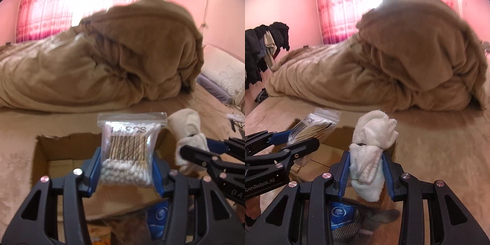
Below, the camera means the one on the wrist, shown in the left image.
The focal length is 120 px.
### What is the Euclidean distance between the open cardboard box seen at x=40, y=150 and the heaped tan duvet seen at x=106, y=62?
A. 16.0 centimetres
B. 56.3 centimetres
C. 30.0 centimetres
C

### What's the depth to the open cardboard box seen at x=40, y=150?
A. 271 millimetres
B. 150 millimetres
B

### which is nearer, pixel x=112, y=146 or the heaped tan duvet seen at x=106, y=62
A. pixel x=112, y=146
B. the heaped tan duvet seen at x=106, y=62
A

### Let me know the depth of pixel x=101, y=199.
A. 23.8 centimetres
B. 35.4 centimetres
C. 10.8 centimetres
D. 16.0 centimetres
D

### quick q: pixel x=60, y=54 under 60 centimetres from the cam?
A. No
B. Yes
B

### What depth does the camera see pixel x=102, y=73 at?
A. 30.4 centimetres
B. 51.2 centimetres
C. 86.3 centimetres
A

